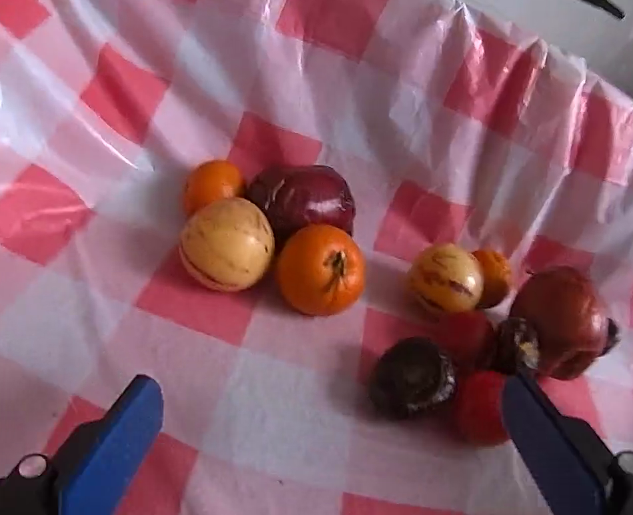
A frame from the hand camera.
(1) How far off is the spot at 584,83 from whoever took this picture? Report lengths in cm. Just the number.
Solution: 20.3
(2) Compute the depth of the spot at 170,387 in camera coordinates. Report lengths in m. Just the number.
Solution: 0.155
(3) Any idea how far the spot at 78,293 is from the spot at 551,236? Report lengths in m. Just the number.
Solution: 0.300
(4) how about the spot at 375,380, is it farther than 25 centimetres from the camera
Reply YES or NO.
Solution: NO
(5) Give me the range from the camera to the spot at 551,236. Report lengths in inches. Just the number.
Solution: 10.3
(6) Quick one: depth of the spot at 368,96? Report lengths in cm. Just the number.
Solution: 23.4
